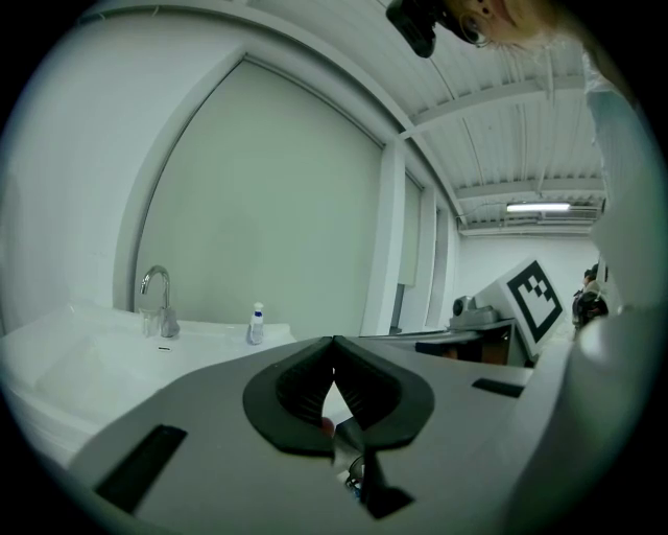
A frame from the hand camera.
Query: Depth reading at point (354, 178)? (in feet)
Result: 4.1
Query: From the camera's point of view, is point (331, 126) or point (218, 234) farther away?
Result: point (331, 126)
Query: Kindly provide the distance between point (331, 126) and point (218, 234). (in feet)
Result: 4.0
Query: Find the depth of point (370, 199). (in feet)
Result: 4.5
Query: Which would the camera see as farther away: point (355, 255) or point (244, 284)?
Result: point (355, 255)
